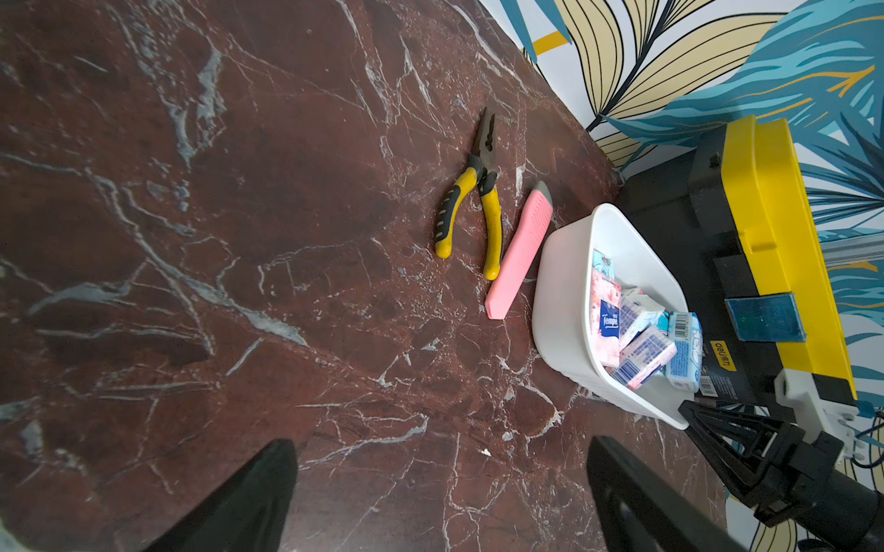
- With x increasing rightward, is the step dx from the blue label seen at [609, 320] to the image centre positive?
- no
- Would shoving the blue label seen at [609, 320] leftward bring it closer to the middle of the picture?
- yes
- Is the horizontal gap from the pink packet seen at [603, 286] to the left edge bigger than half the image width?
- yes
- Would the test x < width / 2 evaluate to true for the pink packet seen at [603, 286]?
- no
